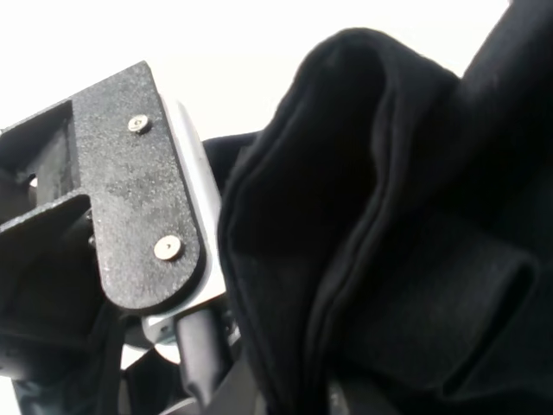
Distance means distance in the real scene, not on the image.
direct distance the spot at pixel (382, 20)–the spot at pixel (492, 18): 0.064 m.
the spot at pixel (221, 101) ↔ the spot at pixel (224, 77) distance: 0.018 m.
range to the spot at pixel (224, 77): 0.347 m.
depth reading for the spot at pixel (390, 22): 0.326 m.
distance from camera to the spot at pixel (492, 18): 0.313 m.
